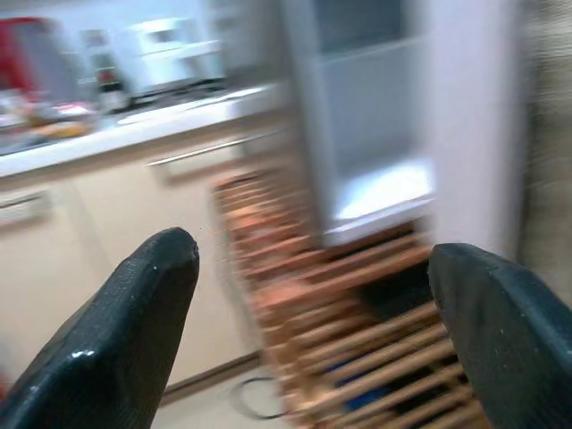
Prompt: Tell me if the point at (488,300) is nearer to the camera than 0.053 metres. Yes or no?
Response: no

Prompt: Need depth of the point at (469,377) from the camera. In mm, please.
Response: 83

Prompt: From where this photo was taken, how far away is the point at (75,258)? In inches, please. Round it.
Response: 33

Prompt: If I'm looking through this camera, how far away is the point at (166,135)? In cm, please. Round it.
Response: 80

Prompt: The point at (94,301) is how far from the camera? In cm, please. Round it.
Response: 7

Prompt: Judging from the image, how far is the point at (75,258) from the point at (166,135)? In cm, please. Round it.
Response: 36

